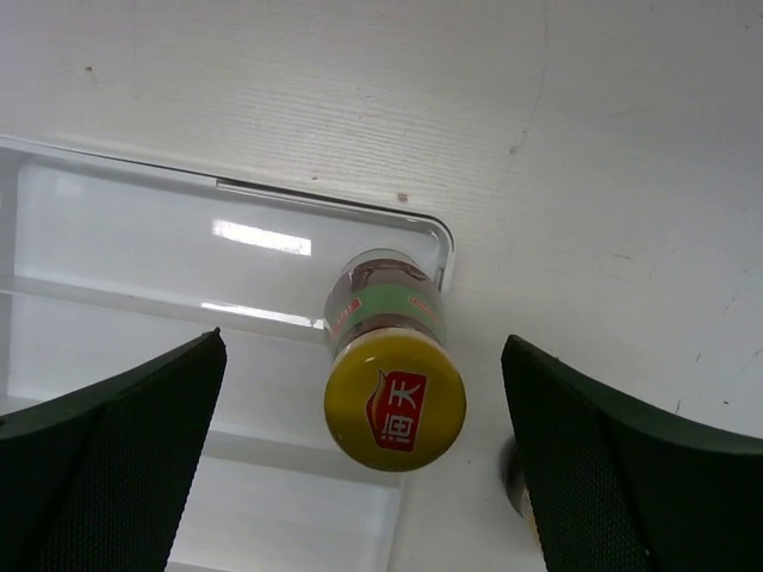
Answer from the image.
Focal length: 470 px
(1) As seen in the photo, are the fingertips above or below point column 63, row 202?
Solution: Below.
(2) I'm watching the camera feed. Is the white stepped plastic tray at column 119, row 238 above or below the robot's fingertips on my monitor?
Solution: Above.
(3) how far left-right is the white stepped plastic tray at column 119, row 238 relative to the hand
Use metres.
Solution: Left 0.158 m.
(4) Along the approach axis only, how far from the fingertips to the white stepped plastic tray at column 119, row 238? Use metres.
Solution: 0.126 m.
